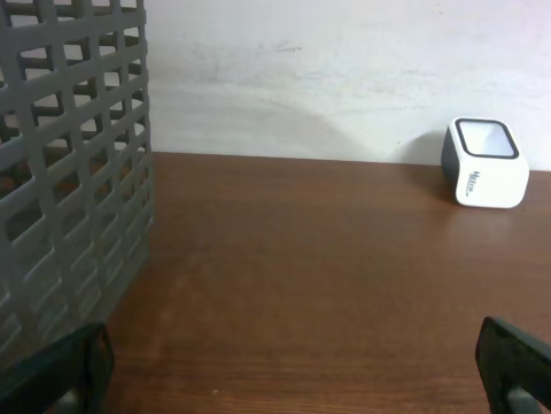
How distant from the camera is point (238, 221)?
0.460m

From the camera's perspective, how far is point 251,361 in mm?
288

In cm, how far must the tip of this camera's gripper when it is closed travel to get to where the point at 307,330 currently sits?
22.9

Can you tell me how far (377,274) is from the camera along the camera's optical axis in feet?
1.223

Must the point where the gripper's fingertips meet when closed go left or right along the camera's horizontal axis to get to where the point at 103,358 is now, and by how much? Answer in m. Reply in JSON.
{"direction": "left", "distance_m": 0.047}

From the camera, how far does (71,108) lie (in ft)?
0.706

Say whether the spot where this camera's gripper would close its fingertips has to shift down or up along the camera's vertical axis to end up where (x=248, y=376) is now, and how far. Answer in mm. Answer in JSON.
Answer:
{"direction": "down", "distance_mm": 91}

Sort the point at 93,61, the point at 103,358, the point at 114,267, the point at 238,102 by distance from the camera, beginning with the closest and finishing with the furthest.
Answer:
the point at 103,358, the point at 93,61, the point at 114,267, the point at 238,102

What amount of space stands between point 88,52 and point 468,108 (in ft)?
1.772

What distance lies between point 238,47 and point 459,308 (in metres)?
0.470

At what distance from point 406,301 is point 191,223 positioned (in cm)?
26.3

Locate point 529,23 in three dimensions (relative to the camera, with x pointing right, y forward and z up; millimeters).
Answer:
(360, 503, 259)

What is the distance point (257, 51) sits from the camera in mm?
570

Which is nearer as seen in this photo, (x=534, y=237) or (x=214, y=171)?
(x=534, y=237)

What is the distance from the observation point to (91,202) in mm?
249

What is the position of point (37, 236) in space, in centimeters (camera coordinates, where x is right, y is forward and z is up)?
(-12.4, 20.0, -1.5)

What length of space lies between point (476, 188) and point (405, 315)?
0.800ft

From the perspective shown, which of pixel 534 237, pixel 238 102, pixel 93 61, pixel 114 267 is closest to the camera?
pixel 93 61

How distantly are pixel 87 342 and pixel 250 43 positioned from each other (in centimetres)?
55.4

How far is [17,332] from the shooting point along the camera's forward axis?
19.6 centimetres

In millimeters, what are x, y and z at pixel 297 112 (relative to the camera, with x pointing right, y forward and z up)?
(37, 606, 154)

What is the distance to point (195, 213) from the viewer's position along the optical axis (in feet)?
1.566

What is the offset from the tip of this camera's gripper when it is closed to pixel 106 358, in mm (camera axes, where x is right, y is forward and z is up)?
(-47, 1, -4)

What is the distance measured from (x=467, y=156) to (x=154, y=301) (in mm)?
411

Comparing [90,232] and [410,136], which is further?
[410,136]

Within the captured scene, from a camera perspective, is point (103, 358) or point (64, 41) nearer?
point (103, 358)

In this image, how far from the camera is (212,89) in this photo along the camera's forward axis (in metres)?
0.606
